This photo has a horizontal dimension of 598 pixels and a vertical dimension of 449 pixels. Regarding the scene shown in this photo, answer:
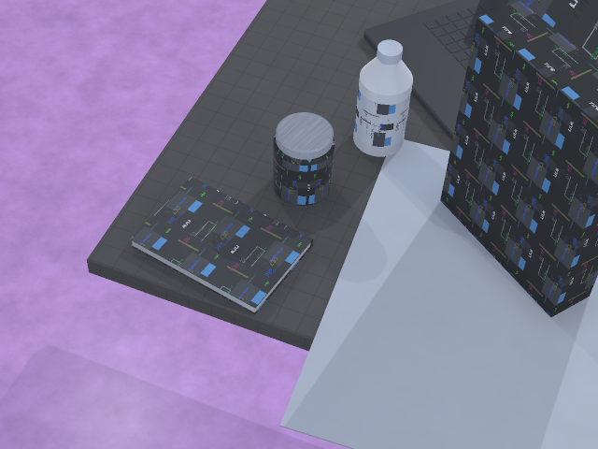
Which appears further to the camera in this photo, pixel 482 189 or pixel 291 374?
pixel 291 374

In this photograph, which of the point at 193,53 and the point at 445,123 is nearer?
the point at 445,123

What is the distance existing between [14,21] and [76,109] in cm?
35.4

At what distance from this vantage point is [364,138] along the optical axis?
4.455ft

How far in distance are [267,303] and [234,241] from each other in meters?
0.09

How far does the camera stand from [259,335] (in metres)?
2.02

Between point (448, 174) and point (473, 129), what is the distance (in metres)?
0.10

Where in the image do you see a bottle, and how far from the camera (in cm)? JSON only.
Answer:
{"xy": [383, 102], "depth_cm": 130.1}

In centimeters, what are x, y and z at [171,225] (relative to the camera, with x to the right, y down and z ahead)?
(-15.1, 0.2, 127.0)

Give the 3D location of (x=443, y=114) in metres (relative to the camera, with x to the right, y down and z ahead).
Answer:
(0.190, -0.144, 1.410)

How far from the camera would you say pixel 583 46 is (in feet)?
4.75

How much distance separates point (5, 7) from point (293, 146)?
160.8 centimetres

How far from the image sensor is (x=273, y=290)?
1.23m

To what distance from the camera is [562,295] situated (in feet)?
3.89

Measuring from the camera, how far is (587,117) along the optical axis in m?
1.02

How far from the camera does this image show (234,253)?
1.25 metres

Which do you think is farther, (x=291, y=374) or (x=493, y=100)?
(x=291, y=374)

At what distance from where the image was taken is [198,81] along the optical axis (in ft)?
8.10
